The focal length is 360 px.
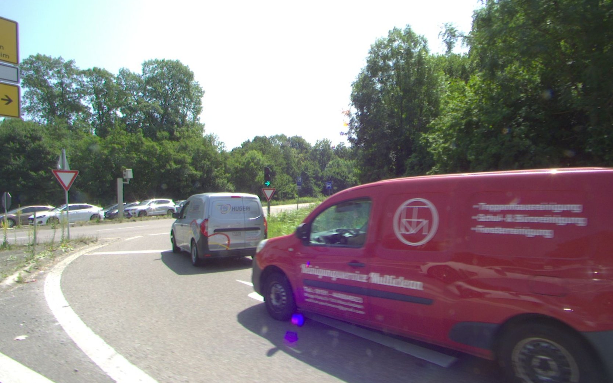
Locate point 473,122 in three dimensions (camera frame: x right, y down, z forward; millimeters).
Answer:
(5273, -2090, 11256)

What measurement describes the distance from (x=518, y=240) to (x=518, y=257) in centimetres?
13

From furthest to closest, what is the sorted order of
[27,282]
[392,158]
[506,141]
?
[392,158], [506,141], [27,282]

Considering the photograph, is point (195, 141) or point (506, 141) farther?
point (195, 141)

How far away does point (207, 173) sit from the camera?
5435 cm

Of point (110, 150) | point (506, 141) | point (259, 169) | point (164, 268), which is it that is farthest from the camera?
point (259, 169)

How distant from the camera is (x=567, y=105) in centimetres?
1046

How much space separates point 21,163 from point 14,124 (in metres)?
12.6

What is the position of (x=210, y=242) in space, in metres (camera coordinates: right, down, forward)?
(-2.22, 1.14, 8.42)

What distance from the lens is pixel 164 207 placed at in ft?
103

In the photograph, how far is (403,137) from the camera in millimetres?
17071

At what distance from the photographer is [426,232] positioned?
10.9ft

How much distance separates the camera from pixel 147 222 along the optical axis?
24.3 meters

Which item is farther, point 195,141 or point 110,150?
point 195,141

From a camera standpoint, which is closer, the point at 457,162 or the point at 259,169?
the point at 457,162

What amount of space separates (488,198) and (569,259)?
73 centimetres

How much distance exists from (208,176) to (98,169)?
13911mm

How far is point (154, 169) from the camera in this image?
4830 centimetres

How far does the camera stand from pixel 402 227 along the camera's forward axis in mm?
3513

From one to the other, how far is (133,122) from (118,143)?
16785 millimetres

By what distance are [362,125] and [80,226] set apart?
1750 centimetres

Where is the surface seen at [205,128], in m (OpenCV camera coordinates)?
(-20.06, -12.19, 73.04)

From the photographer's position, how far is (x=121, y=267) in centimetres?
880
